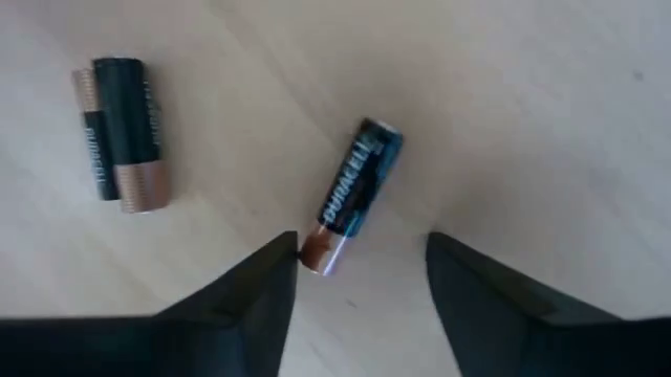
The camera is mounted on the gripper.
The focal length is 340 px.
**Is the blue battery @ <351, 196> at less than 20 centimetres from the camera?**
Yes

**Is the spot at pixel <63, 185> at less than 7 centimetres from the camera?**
No

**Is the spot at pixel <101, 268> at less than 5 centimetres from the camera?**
No

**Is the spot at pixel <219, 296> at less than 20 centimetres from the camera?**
Yes

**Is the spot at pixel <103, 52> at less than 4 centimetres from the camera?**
No

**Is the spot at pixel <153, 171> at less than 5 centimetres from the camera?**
No

